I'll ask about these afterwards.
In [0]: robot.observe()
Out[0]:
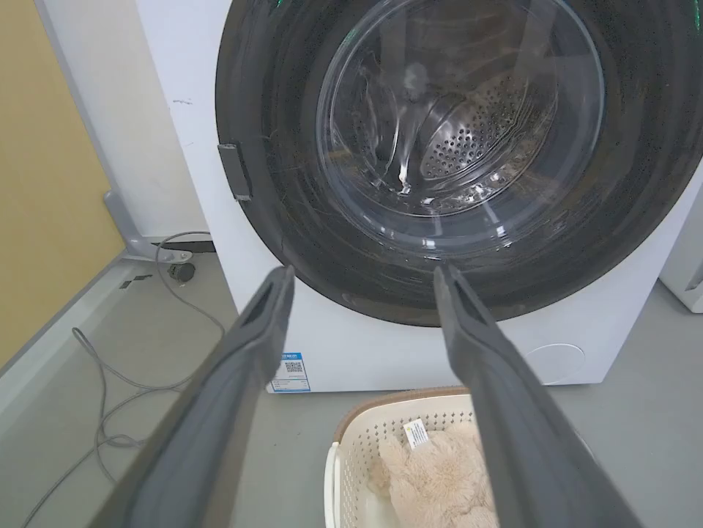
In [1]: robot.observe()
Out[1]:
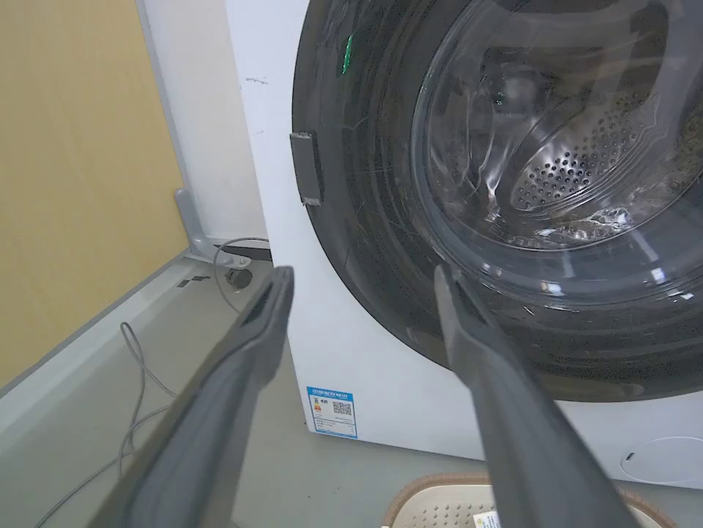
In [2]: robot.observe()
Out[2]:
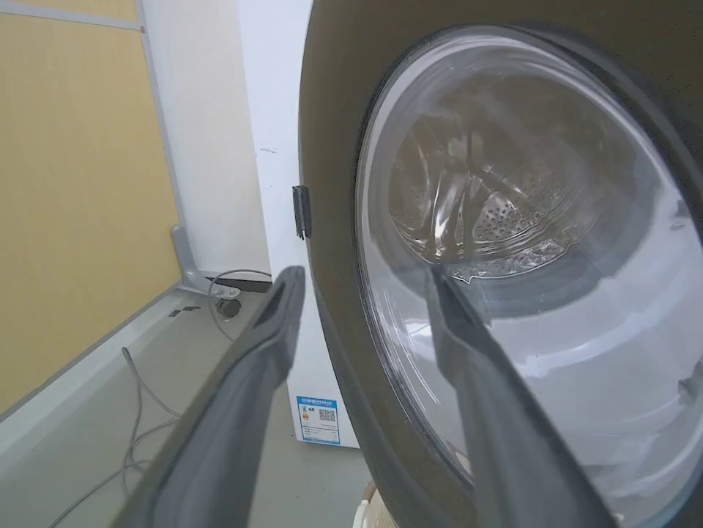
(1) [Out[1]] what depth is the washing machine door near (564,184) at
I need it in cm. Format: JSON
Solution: {"estimate_cm": 33.2}
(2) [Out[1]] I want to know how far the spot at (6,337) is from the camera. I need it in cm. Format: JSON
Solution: {"estimate_cm": 66.0}
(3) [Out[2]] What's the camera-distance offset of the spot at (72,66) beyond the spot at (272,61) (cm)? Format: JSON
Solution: {"estimate_cm": 36.1}
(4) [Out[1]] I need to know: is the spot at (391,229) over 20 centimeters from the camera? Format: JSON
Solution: {"estimate": true}
